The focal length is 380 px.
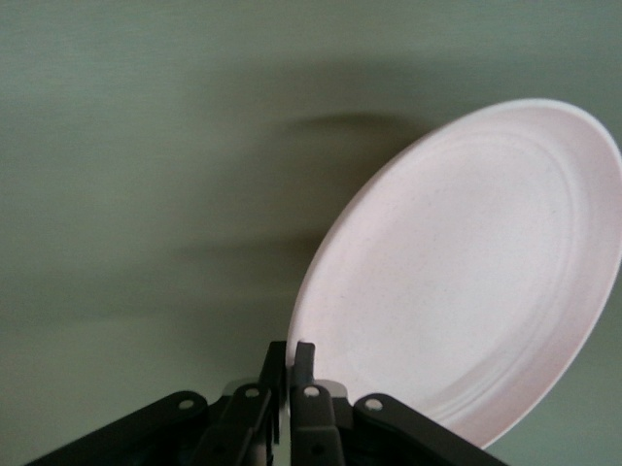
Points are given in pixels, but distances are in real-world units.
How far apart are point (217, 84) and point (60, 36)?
7.1cm

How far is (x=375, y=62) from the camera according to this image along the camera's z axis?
19.6 centimetres

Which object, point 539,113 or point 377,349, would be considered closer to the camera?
point 539,113

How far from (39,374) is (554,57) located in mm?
362

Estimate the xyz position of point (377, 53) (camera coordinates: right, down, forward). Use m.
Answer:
(0.033, -0.095, 0.194)

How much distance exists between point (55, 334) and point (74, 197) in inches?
3.57

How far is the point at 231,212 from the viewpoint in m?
0.214

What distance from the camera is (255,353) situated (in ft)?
0.833

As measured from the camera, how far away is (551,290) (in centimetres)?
21.5

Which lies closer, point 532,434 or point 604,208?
point 604,208

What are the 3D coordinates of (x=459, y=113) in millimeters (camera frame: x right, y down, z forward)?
(82, -71, 213)

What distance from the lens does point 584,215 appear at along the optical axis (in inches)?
7.63

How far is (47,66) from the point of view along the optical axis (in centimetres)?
17.5

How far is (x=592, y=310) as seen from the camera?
212mm

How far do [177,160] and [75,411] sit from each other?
7.42 inches

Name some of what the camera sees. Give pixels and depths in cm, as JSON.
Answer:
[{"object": "pink plate", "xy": [466, 272], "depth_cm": 19.4}]

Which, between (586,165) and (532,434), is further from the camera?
(532,434)

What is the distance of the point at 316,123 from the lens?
20.3cm
